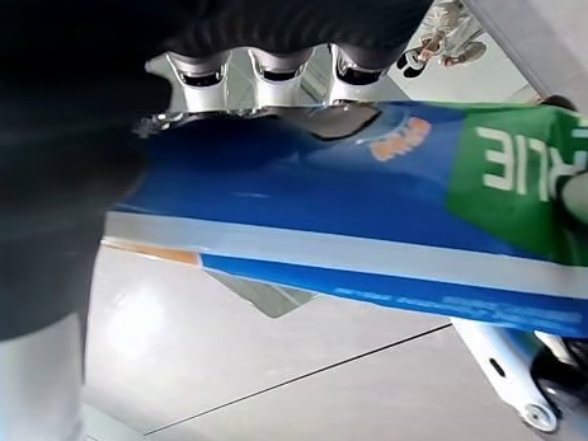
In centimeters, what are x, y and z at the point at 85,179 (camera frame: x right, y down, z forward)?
(-3.3, -0.7, 6.0)

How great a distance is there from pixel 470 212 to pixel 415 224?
0.015m

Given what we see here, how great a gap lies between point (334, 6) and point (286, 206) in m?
0.041

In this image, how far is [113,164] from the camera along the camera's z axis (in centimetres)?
6.3

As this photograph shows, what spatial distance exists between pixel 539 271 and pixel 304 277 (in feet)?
0.188

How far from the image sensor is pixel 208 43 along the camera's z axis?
0.271 feet

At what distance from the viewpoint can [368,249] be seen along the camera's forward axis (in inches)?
3.98

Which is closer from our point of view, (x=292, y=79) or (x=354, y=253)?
(x=354, y=253)

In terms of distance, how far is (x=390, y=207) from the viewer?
0.339ft

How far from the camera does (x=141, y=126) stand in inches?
4.29

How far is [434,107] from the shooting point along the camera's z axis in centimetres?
13.1

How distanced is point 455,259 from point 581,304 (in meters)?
0.034

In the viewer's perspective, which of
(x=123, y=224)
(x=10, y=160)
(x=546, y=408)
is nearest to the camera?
(x=10, y=160)

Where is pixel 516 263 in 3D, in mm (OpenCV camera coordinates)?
(54, 11, 108)

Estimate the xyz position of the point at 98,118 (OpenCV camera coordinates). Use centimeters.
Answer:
(-3.0, -1.6, 6.0)

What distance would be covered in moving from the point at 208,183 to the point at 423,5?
5.6 cm

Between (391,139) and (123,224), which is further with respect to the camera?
(391,139)

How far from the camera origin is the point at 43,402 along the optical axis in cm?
6.0

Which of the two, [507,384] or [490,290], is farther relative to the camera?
[507,384]

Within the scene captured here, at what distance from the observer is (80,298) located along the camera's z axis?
0.065 meters

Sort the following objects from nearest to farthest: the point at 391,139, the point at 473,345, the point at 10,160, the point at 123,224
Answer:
the point at 10,160, the point at 123,224, the point at 391,139, the point at 473,345

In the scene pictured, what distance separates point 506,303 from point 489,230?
19 millimetres

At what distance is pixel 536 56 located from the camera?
0.528 metres
